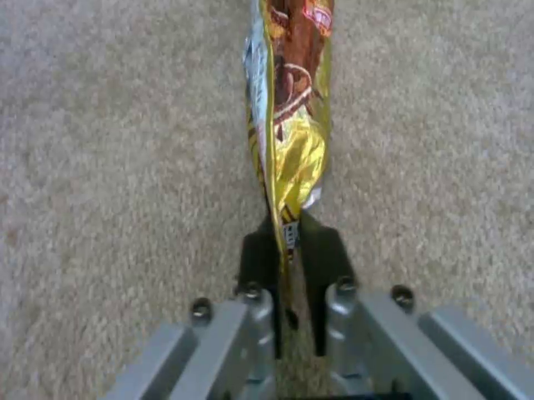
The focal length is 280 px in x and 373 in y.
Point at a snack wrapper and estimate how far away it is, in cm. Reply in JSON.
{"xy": [286, 59], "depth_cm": 14.1}
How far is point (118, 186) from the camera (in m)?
0.13
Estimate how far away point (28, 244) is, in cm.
12.0
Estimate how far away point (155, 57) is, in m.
0.17
